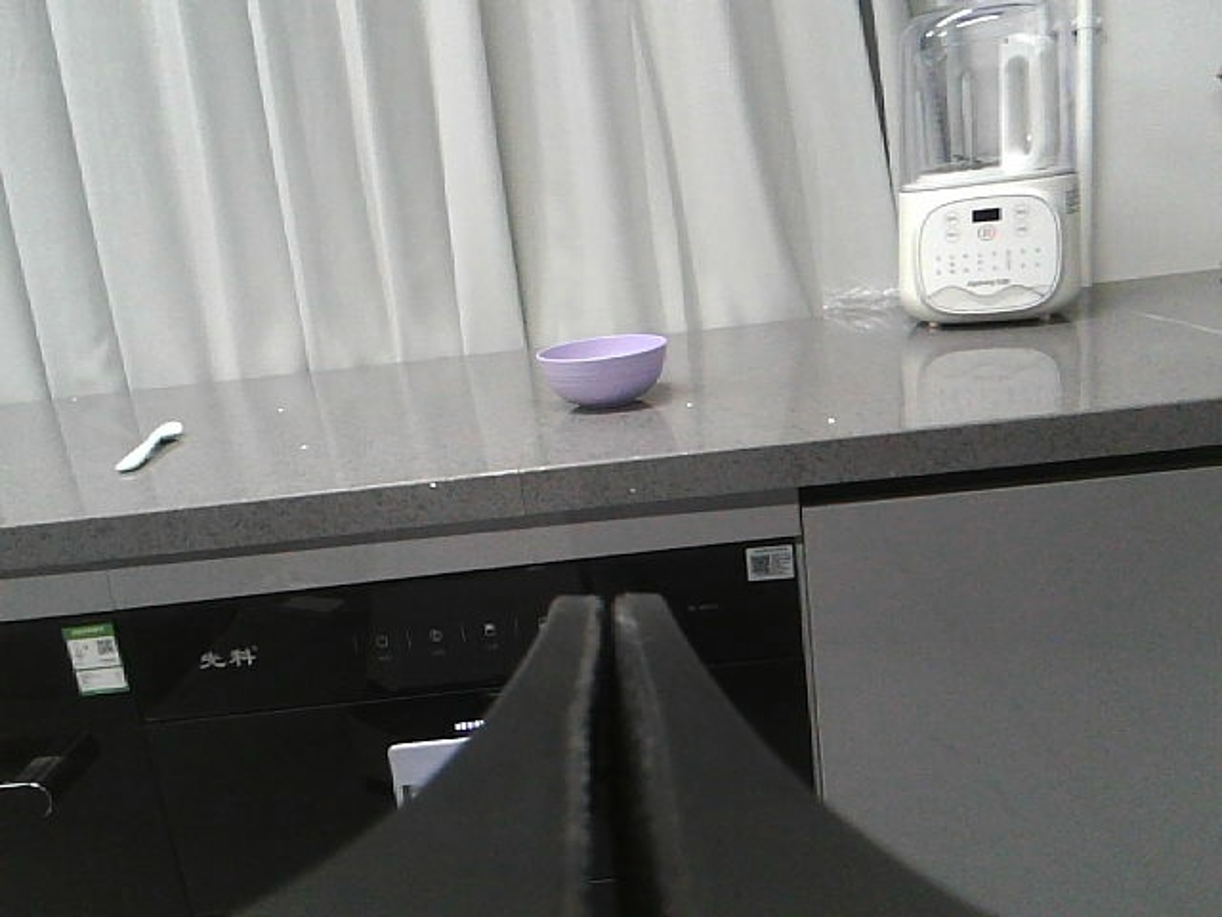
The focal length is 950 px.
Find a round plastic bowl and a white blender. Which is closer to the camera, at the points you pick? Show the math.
Round plastic bowl: at (608, 371), depth ≈ 90.7 cm
White blender: at (986, 201), depth ≈ 108.3 cm
Compare the depths: 90.7 < 108.3
Answer: round plastic bowl
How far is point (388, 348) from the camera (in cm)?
142.3
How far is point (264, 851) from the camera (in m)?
0.887
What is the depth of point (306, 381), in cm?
133.1
